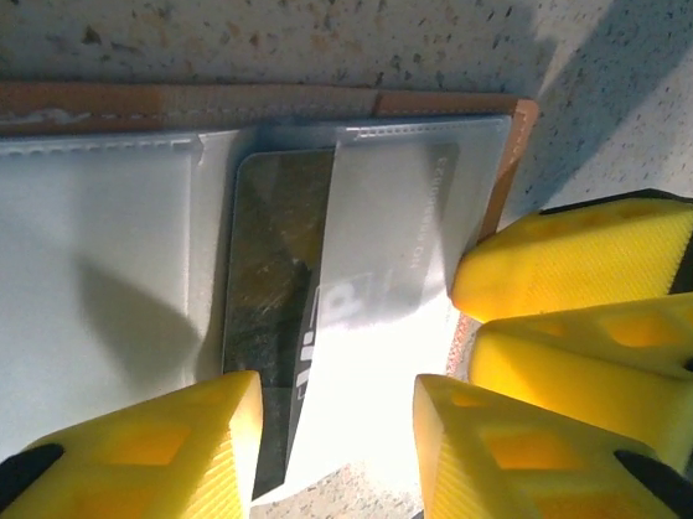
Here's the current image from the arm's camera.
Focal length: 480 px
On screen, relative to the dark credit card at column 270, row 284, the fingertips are lower.
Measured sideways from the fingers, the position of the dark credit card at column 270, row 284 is 13 millimetres to the left.
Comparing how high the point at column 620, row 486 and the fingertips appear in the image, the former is lower.
